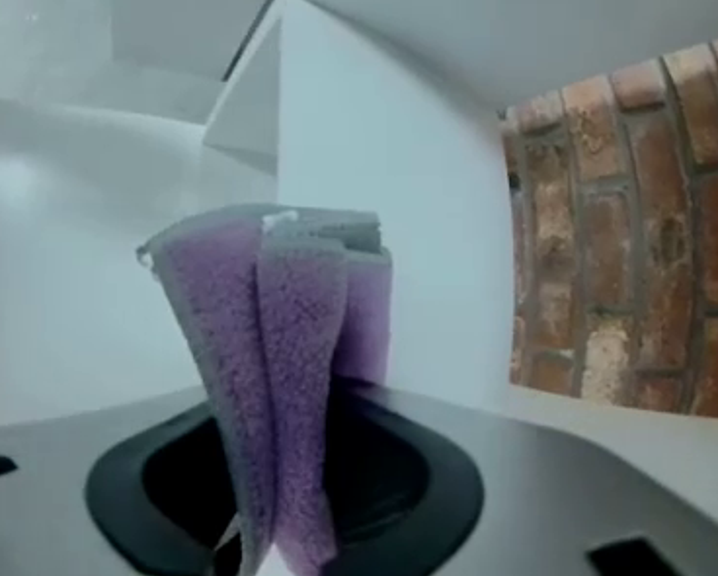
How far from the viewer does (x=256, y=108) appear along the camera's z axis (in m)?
0.230

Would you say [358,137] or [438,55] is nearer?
[358,137]

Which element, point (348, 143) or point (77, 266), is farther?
point (77, 266)

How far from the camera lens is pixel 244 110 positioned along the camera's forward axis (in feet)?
0.753

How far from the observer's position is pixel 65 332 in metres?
0.236

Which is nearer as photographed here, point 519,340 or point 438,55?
point 438,55

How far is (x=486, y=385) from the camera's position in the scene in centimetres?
25.6

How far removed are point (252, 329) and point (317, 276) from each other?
23 millimetres

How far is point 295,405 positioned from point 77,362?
0.348m

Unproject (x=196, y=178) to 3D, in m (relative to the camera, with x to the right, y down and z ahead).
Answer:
(-0.197, -0.131, 0.304)

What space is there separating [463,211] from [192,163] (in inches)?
12.13

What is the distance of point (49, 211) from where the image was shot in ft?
0.692

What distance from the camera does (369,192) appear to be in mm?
154

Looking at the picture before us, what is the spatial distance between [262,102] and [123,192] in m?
0.201

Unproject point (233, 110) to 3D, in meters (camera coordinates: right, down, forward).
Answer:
(-0.115, -0.168, 0.228)

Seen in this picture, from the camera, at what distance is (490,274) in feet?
0.823

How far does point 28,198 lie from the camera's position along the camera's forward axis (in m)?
0.192

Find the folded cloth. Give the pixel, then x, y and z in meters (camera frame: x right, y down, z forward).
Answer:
[283, 366], at (-0.020, 0.022, 0.080)
